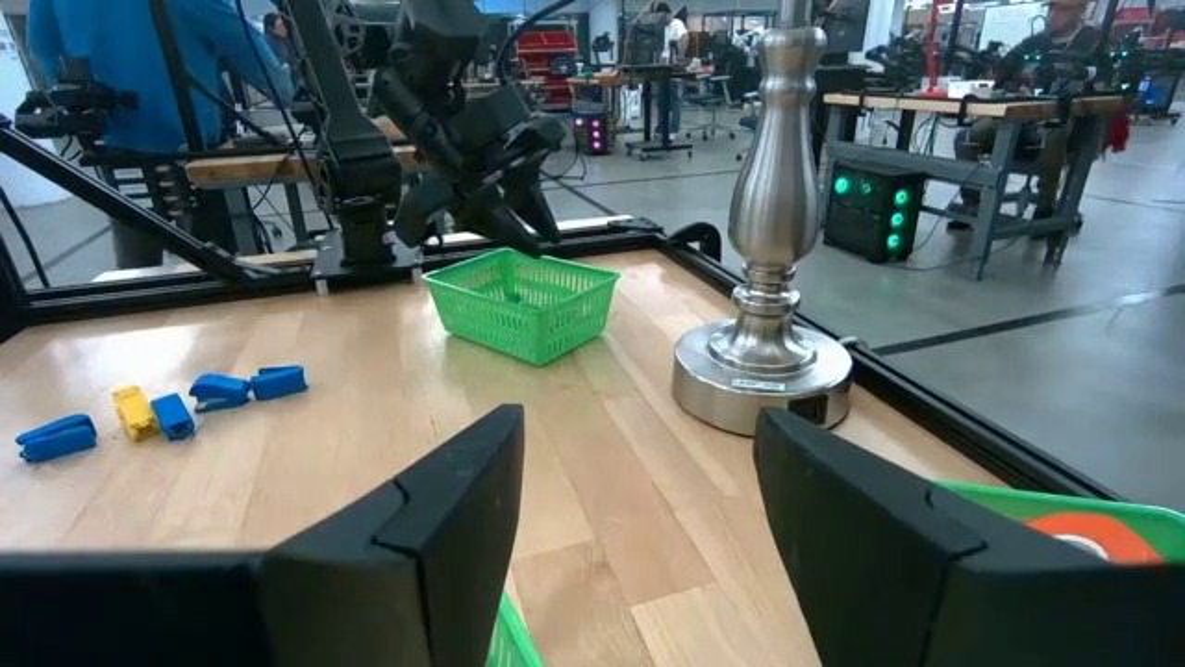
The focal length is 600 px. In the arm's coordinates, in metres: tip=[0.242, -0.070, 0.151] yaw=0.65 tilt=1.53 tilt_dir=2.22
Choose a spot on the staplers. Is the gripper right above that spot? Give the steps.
Staplers: pixel (158, 408)
Where the gripper would land: below the picture
Gap right in the picture ≈ -0.321 m
Gap up in the picture ≈ 0.274 m
Picture right, in the arm's axes = (cos(yaw), sin(yaw)) = (cos(0.65), sin(0.65)) = (0.796, 0.605)
Picture up, in the arm's axes = (-sin(yaw), cos(yaw)) = (-0.605, 0.796)
Move = gap right × picture right + gap up × picture up = -0.321 × (0.796, 0.605) + 0.274 × (-0.605, 0.796) = (-0.421, 0.024) m
New position = tip + move = (0.242, -0.070) + (-0.421, 0.024) = (-0.179, -0.046) m
Distance to move = √((-0.421)² + 0.024²) = 0.422 m
Lined up (within 0.02 m)? 0.422 ≥ 0.02, so no
